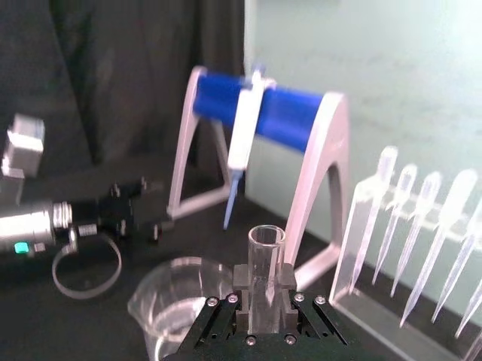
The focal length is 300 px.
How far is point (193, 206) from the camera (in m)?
0.616
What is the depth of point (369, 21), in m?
0.635
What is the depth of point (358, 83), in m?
0.693
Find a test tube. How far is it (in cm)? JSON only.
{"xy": [263, 274], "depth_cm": 14.3}
